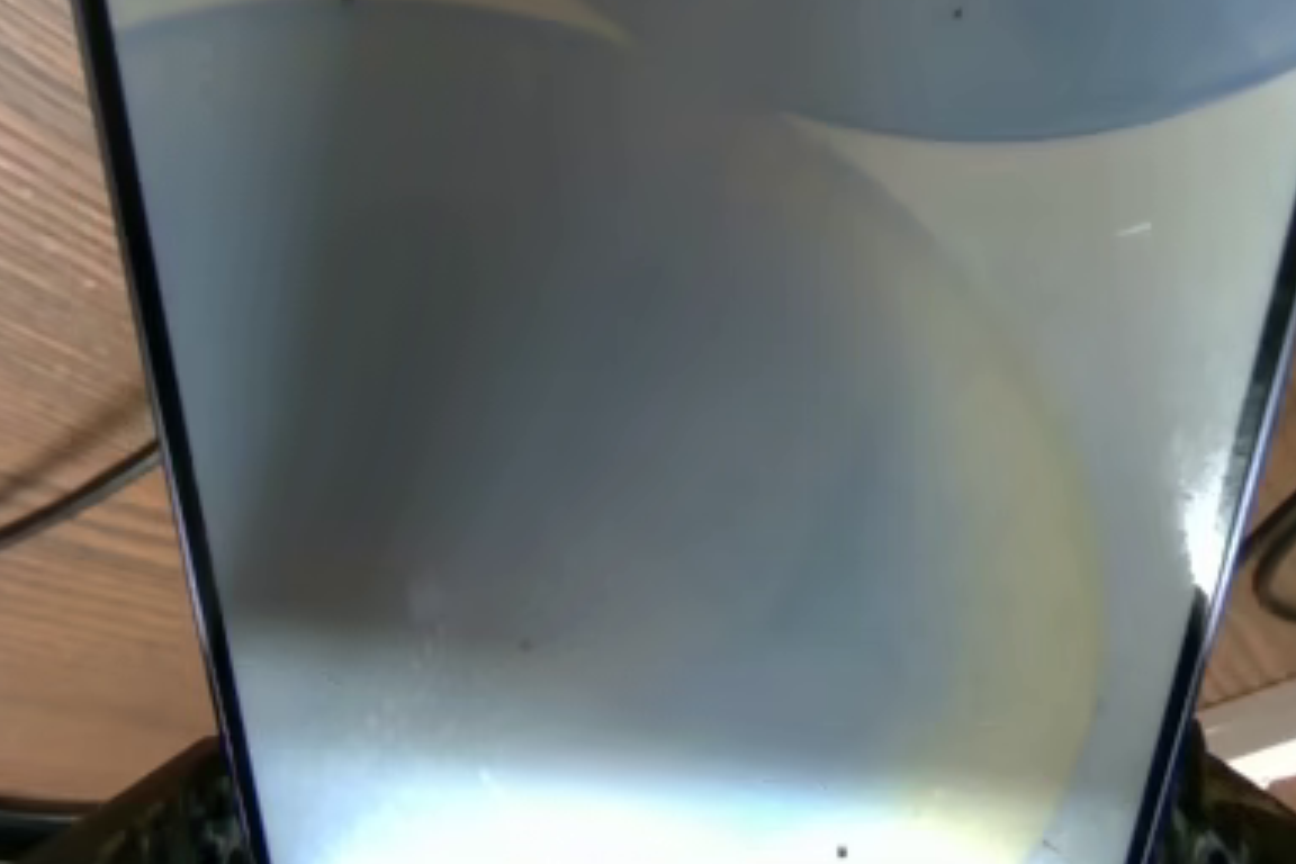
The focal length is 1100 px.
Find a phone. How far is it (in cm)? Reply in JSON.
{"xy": [723, 153], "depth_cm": 6.6}
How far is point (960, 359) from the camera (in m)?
0.071
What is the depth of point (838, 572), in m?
0.078
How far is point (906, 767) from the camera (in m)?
0.086
